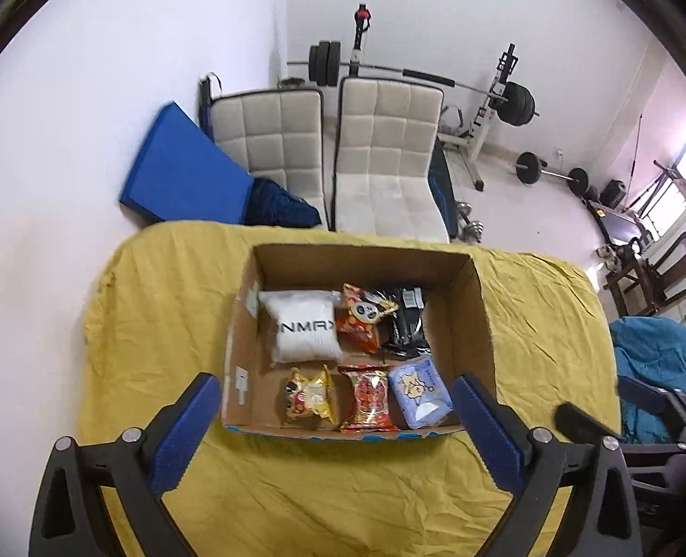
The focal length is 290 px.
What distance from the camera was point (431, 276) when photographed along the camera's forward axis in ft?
1.46

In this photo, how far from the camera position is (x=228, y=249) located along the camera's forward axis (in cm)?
49.8

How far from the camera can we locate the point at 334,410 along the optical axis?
1.228ft

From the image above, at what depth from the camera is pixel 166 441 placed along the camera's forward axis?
63 mm

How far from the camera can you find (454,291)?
0.45 meters

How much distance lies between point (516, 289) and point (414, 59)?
5.948ft

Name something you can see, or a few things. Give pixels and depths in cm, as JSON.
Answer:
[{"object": "yellow cloth", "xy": [333, 495], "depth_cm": 30.7}, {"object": "cardboard box", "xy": [467, 328], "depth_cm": 39.4}]

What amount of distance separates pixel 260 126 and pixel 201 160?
253mm

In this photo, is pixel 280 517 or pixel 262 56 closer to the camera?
pixel 280 517

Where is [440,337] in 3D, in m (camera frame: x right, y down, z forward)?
(0.160, 0.096, 0.438)

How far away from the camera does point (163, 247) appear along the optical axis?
0.47 metres

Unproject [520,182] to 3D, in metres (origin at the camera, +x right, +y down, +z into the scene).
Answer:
(1.525, -0.831, 1.989)

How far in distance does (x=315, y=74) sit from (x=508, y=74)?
4.105ft

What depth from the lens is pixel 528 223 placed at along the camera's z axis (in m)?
1.71

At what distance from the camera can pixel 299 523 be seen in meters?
0.28

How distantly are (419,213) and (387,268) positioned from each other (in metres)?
0.67

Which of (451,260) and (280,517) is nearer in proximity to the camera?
(280,517)

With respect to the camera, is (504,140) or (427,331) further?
(504,140)
